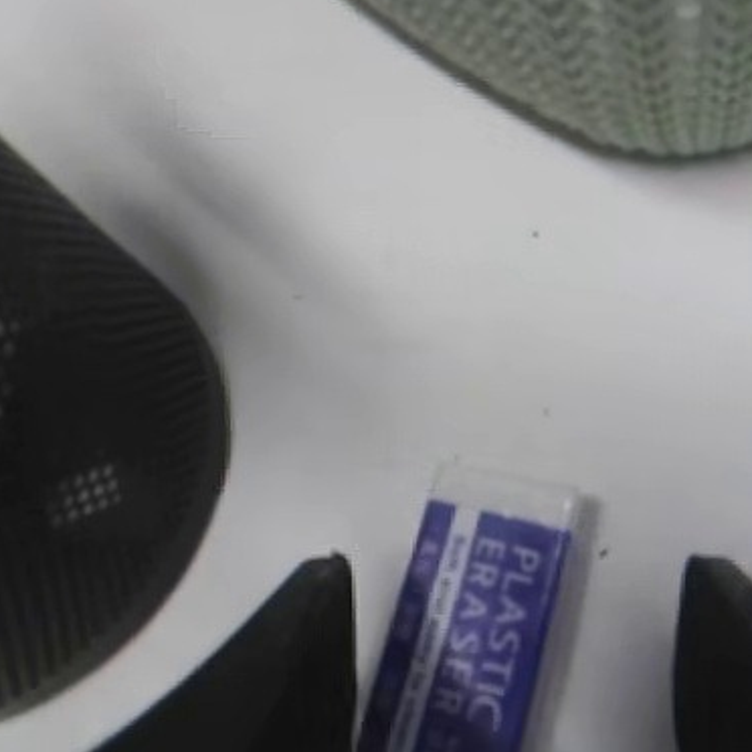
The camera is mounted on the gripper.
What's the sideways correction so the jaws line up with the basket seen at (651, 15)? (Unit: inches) Just about 0.6 inches right.
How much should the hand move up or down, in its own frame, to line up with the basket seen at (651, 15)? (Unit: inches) Go 2.8 inches up.
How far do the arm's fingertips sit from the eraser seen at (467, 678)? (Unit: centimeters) The gap is 0.6 centimeters.
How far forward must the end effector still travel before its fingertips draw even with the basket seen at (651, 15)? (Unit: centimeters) Approximately 1.1 centimeters.
